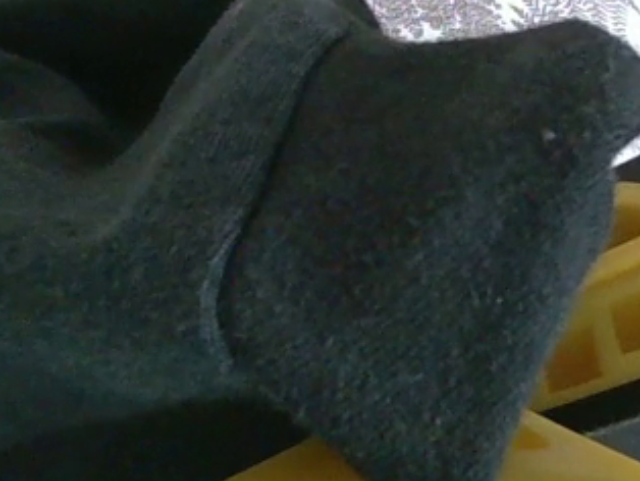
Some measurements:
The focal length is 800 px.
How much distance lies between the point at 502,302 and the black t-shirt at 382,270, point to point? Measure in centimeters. approx. 1.0 cm
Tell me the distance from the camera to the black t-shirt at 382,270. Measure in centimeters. approx. 6.4 cm
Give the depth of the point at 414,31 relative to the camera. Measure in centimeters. approx. 39.2 cm
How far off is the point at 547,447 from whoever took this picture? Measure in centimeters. approx. 7.8 cm
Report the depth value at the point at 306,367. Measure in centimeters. approx. 6.8 cm
